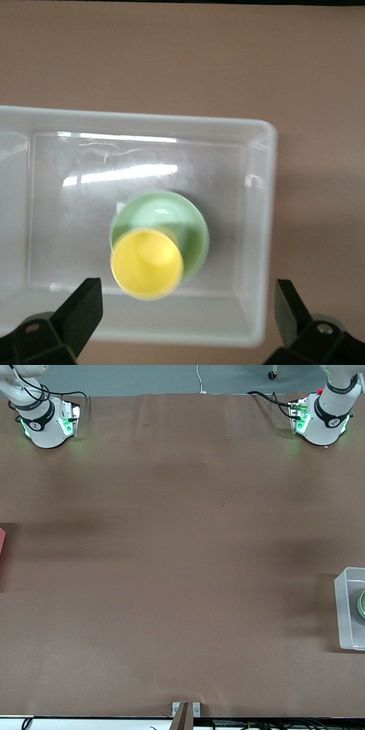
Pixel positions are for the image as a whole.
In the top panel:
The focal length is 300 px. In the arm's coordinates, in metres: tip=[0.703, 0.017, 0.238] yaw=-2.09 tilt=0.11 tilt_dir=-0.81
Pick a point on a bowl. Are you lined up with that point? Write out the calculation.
Bowl: pixel (186, 228)
Where the gripper would land: (194, 235)
Error right in the picture ~ -0.010 m
Error up in the picture ~ 0.008 m
Picture right, in the arm's axes = (cos(yaw), sin(yaw)) = (cos(-2.09), sin(-2.09)) = (-0.496, -0.868)
Picture up, in the arm's axes = (-sin(yaw), cos(yaw)) = (0.868, -0.496)
Move = error right * picture right + error up * picture up = -0.010 * (-0.496, -0.868) + 0.008 * (0.868, -0.496) = (0.012, 0.005) m
Target = tip + move = (0.703, 0.017) + (0.012, 0.005) = (0.715, 0.022) m
Distance to move = sqrt(0.012**2 + 0.005**2) = 0.013 m
Lined up (within 0.02 m)? 0.013 < 0.02, so yes
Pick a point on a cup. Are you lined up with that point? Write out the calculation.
Cup: pixel (147, 264)
Where the gripper would land: (194, 235)
Error right in the picture ~ -0.050 m
Error up in the picture ~ -0.021 m
Picture right, in the arm's axes = (cos(yaw), sin(yaw)) = (cos(-2.09), sin(-2.09)) = (-0.496, -0.868)
Picture up, in the arm's axes = (-sin(yaw), cos(yaw)) = (0.868, -0.496)
Move = error right * picture right + error up * picture up = -0.050 * (-0.496, -0.868) + (-0.021) * (0.868, -0.496) = (0.007, 0.054) m
Target = tip + move = (0.703, 0.017) + (0.007, 0.054) = (0.710, 0.071) m
Distance to move = sqrt(0.007**2 + 0.054**2) = 0.054 m
Lined up (within 0.02 m)? 0.054 >= 0.02, so no
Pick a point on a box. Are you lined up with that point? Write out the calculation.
Box: pixel (263, 228)
Where the gripper would land: (194, 235)
Error right in the picture ~ 0.077 m
Error up in the picture ~ 0.016 m
Picture right, in the arm's axes = (cos(yaw), sin(yaw)) = (cos(-2.09), sin(-2.09)) = (-0.496, -0.868)
Picture up, in the arm's axes = (-sin(yaw), cos(yaw)) = (0.868, -0.496)
Move = error right * picture right + error up * picture up = 0.077 * (-0.496, -0.868) + 0.016 * (0.868, -0.496) = (-0.024, -0.075) m
Target = tip + move = (0.703, 0.017) + (-0.024, -0.075) = (0.679, -0.058) m
Distance to move = sqrt((-0.024)**2 + (-0.075)**2) = 0.079 m
Lined up (within 0.02 m)? 0.079 >= 0.02, so no
